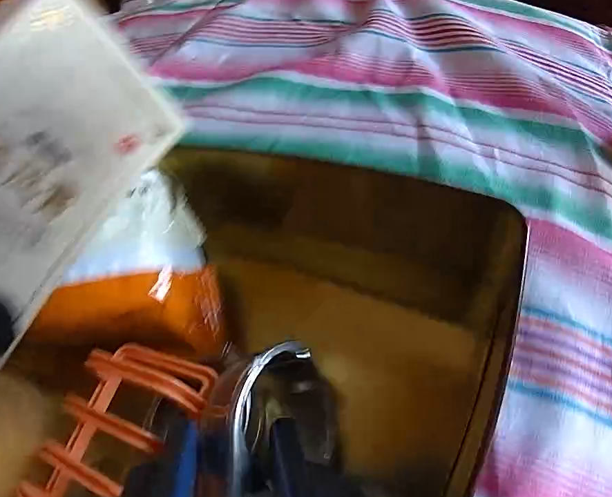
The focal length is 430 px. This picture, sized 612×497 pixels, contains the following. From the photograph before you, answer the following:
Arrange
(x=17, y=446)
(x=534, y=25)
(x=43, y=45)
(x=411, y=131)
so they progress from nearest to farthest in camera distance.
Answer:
1. (x=43, y=45)
2. (x=17, y=446)
3. (x=411, y=131)
4. (x=534, y=25)

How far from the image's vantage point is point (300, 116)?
0.728 feet

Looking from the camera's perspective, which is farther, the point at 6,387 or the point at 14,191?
the point at 6,387

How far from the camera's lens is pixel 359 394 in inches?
5.68

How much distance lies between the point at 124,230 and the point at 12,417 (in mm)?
80

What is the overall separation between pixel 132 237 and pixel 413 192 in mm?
99

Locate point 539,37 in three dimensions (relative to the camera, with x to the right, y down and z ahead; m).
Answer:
(0.156, -0.141, 0.222)

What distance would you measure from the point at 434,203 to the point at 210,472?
105mm

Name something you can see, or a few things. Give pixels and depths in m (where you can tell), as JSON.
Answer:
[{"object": "orange hanger", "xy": [105, 420]}, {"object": "clear glass cup", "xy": [269, 386]}, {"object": "container", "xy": [367, 275], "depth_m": 0.168}]

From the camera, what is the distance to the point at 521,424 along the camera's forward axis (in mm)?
126

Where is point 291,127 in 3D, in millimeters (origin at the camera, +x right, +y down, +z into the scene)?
(-6, -64, 219)

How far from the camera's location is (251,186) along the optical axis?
0.552 feet

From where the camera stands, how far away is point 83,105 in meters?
0.067

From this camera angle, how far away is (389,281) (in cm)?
16.4

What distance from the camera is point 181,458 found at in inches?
3.29

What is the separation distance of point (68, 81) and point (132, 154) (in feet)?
0.065

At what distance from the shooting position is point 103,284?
0.459ft

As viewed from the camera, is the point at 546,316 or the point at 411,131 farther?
the point at 411,131
